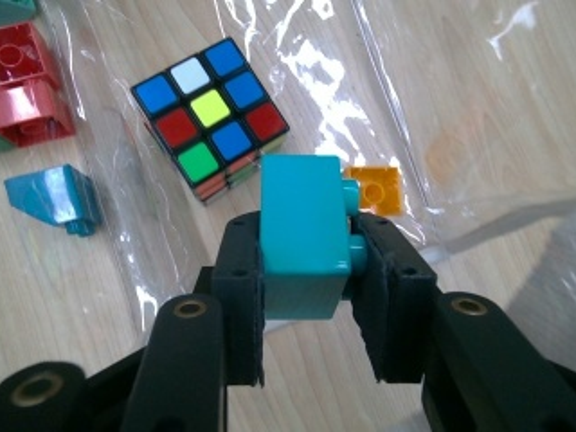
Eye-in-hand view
the spot at pixel (x=119, y=108) camera depth - 231 mm
the spot at pixel (x=443, y=283) z distance from camera - 257 mm
the spot at pixel (x=216, y=242) to the spot at pixel (x=445, y=405) straight line - 181 mm
foreground pick, the spot at pixel (x=216, y=242) vs the spot at pixel (x=254, y=351) - the spot at pixel (x=254, y=351)
farthest of the spot at pixel (x=445, y=405) and the spot at pixel (x=346, y=101) - the spot at pixel (x=346, y=101)
